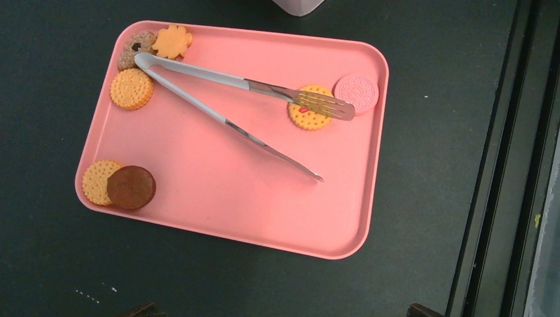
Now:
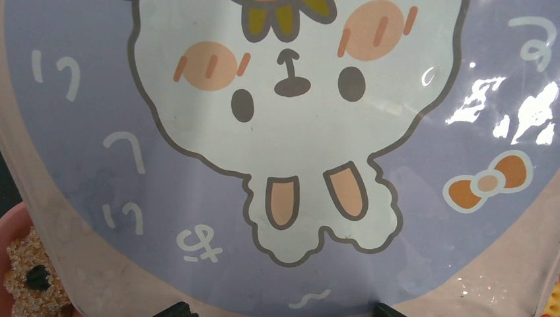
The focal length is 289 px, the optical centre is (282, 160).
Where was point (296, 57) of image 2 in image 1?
out of view
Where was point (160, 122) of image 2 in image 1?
out of view
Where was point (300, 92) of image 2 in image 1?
out of view
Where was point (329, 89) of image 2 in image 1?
out of view
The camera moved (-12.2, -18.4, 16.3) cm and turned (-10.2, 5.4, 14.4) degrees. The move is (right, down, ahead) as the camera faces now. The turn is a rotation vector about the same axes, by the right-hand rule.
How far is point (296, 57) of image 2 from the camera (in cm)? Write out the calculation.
Same point in image 1: out of view, so can't triangulate
Depth ≈ 8.8 cm
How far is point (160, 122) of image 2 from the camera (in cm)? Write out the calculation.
Same point in image 1: out of view, so can't triangulate
Depth ≈ 8.8 cm
